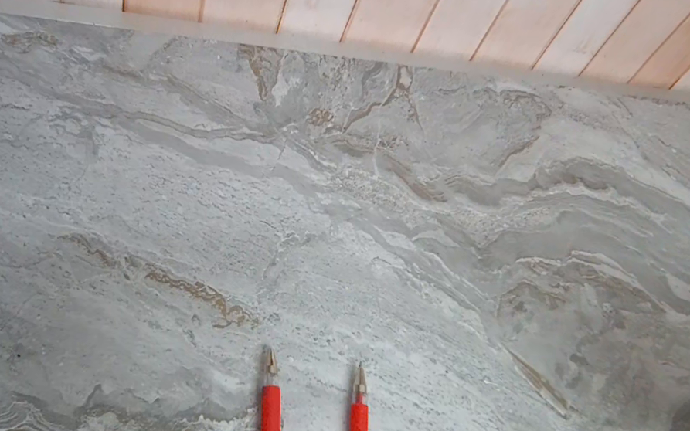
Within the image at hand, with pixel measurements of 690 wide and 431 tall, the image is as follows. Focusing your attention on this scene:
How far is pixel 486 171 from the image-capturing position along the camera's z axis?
1.475 feet

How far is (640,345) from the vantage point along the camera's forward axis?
0.405m

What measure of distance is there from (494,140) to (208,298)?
292mm

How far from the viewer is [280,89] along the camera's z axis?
0.414 meters

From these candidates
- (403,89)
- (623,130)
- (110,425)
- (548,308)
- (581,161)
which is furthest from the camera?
(623,130)

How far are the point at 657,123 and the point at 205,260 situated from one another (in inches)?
19.29

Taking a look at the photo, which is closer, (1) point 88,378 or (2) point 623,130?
(1) point 88,378

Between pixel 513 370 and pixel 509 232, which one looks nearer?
pixel 513 370

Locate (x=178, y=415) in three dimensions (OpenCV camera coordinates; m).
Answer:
(-0.087, 0.098, 0.254)

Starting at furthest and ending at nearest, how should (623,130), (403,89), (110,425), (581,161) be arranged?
(623,130)
(581,161)
(403,89)
(110,425)

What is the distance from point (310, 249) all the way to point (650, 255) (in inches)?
11.62

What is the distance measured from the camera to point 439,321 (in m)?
0.349

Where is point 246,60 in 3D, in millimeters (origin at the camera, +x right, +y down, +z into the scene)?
(-81, -114, 418)

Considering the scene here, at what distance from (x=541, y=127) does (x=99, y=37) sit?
1.257 ft

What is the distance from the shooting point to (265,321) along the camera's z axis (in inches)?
11.88

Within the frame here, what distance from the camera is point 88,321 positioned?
26.1cm

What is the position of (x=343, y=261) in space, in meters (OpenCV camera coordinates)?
(-0.003, 0.030, 0.347)

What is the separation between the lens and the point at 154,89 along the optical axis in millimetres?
368

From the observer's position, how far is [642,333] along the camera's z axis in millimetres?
413

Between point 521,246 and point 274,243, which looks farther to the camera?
point 521,246

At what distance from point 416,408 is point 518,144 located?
0.260m

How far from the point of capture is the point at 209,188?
0.338 m

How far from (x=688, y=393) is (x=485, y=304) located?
15.7 centimetres
